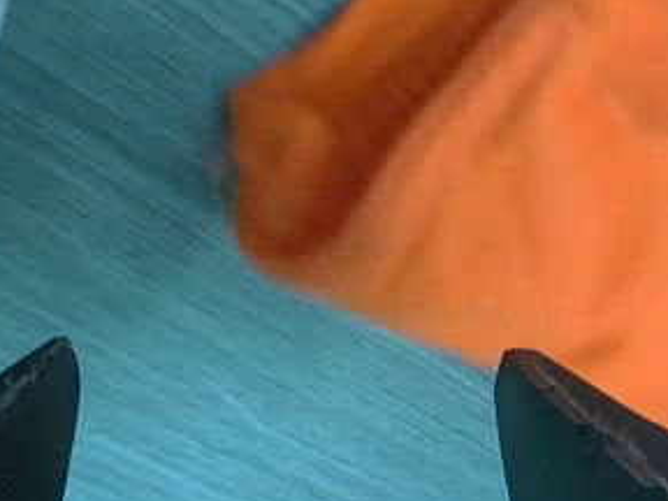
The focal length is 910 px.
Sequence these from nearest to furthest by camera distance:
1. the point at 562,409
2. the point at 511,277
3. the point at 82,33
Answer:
the point at 562,409 < the point at 82,33 < the point at 511,277

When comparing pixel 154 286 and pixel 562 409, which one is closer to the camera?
pixel 562 409

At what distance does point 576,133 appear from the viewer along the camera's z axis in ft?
0.733

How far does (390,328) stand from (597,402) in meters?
0.104

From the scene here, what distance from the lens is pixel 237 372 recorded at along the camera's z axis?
0.673 ft

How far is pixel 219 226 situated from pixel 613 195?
0.335ft

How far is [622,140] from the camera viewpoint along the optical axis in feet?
0.755

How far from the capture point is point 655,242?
0.789 ft

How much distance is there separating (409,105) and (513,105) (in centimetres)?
2.6

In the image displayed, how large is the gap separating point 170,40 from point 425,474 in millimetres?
124

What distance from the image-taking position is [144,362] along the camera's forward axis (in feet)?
0.642

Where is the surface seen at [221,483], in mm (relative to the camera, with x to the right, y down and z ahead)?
(-26, 54, 209)

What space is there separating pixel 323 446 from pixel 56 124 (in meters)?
0.097

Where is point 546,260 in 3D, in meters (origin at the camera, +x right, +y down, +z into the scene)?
(0.052, 0.003, 0.226)

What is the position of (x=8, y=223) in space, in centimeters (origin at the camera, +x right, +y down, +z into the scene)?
(-6.4, -0.5, 17.8)

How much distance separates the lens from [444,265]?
0.702ft

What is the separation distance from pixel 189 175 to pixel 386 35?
0.175 ft

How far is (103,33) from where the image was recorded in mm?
178

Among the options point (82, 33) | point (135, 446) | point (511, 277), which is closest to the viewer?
point (82, 33)

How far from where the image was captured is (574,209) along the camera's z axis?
22.6cm

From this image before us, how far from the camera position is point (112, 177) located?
0.606 ft

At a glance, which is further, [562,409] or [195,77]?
[195,77]
